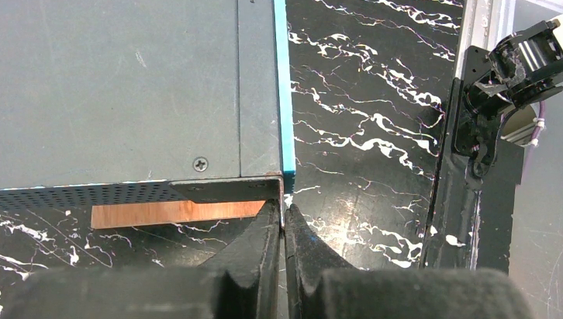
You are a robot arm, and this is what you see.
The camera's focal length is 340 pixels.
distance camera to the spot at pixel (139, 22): 13.7 cm
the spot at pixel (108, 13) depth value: 13.8 cm
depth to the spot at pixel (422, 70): 53.9 cm
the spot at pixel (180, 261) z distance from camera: 40.6 cm
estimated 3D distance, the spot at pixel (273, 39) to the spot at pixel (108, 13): 6.8 cm
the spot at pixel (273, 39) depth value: 13.7 cm
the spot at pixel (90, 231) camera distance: 40.4 cm
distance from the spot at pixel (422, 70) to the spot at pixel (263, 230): 52.0 cm
